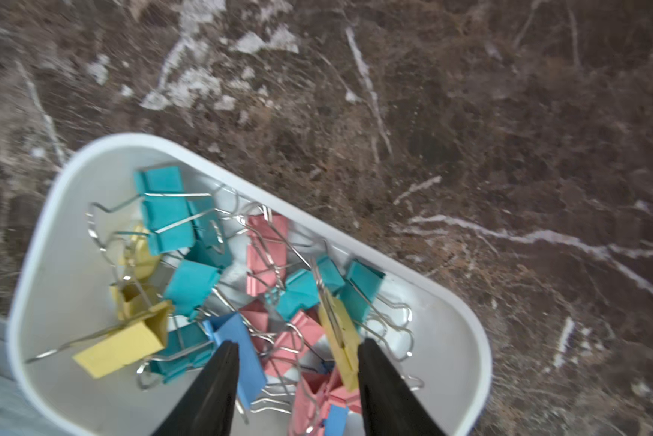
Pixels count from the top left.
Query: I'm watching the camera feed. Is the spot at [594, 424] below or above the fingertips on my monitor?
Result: The spot at [594, 424] appears below the fingertips in the photo.
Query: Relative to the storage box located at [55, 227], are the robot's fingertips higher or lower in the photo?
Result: The robot's fingertips are lower in the photo.
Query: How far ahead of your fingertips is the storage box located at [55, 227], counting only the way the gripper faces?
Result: 5.0 centimetres from the fingertips.
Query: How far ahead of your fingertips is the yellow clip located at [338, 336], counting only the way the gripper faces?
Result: 4.3 centimetres from the fingertips.
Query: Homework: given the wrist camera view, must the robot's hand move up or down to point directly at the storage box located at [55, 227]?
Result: Up, as the camera sees it.
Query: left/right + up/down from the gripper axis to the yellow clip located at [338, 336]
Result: It's 2.6 centimetres right and 4.4 centimetres down in the gripper's frame.
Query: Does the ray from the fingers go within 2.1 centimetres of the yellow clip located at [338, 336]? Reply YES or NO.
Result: NO
